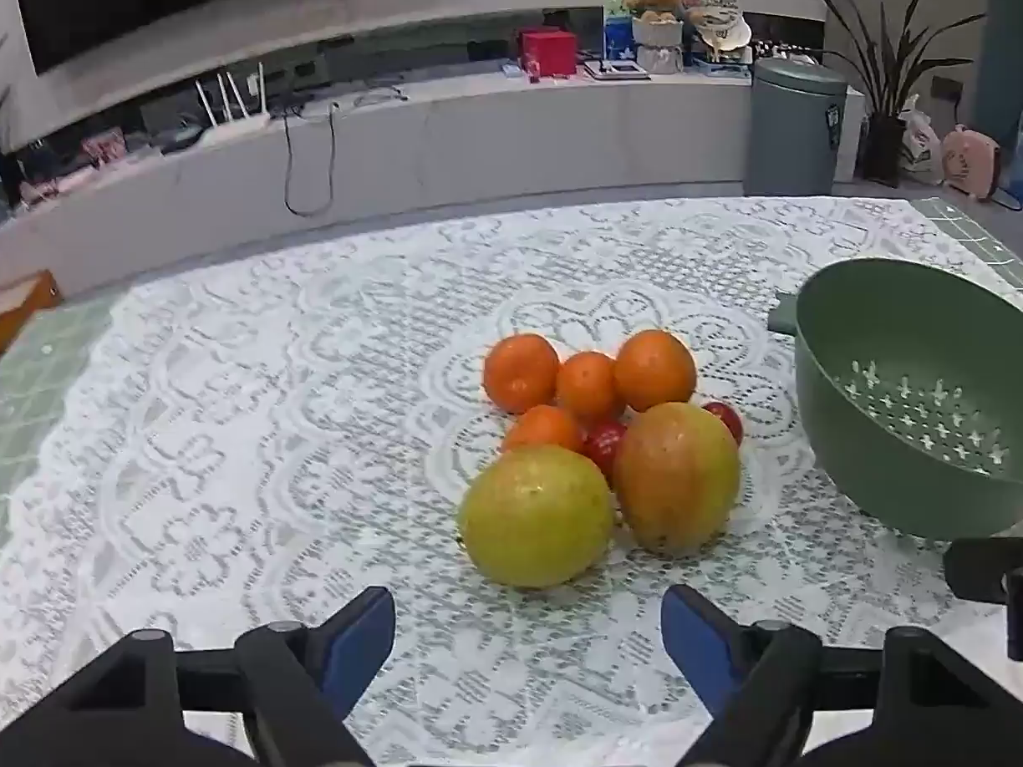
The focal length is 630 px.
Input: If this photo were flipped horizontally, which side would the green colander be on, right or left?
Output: Left
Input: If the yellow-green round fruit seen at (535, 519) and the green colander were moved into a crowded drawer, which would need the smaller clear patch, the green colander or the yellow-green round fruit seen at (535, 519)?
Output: The yellow-green round fruit
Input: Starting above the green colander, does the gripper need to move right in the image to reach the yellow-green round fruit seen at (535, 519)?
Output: No
